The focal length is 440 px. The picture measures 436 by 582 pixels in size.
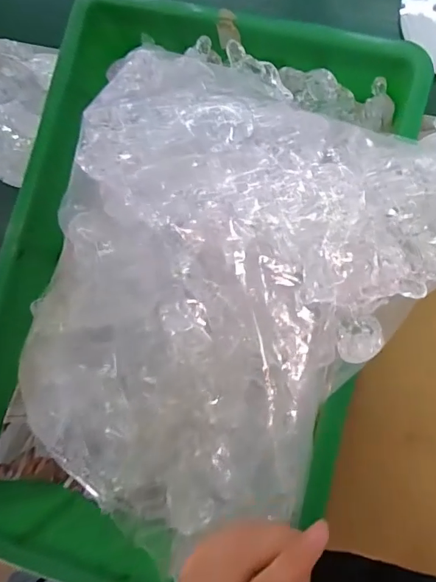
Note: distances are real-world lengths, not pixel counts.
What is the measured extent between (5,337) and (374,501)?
0.32m

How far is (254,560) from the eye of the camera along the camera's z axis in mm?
221

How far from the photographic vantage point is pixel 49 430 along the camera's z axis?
0.936 feet

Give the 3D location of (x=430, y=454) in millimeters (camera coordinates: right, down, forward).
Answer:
(181, 137, 358)

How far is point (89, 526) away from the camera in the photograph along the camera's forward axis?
1.218ft

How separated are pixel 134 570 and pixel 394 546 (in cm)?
19.8

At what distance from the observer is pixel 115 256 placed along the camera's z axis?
0.988 ft

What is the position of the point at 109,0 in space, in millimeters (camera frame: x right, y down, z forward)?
(-75, -212, 320)

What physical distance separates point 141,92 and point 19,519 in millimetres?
319

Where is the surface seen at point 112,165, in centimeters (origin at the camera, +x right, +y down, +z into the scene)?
(-5.8, -7.4, 26.3)

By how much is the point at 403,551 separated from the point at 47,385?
29.7 centimetres

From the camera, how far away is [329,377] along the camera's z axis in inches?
11.60

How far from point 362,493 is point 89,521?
215mm

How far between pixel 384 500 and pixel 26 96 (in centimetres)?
43.9

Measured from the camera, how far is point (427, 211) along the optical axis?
339mm

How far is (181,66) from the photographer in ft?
0.89

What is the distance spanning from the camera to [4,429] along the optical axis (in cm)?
39.8

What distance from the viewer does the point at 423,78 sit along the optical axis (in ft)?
0.87
